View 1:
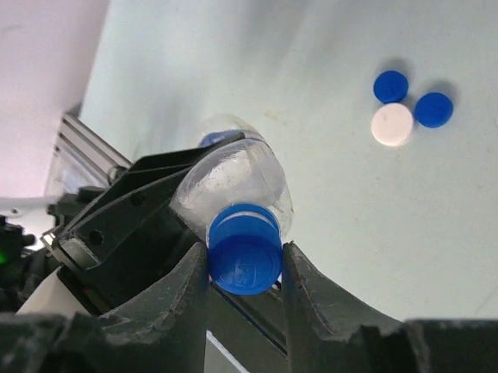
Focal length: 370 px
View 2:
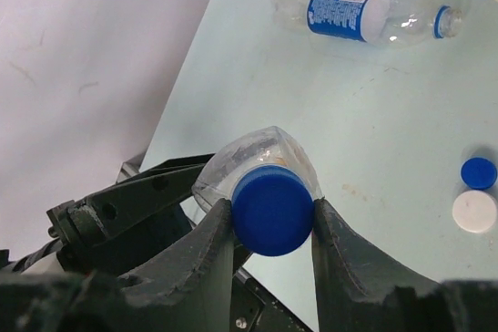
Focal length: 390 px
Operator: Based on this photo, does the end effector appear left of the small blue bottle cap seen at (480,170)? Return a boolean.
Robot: true
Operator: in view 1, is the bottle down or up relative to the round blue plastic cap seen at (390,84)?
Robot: down
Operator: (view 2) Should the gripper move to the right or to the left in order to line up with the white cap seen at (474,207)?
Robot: right
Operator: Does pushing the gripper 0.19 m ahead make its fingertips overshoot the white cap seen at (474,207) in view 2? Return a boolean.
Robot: true
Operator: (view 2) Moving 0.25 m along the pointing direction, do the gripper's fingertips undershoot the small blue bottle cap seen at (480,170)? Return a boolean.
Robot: false
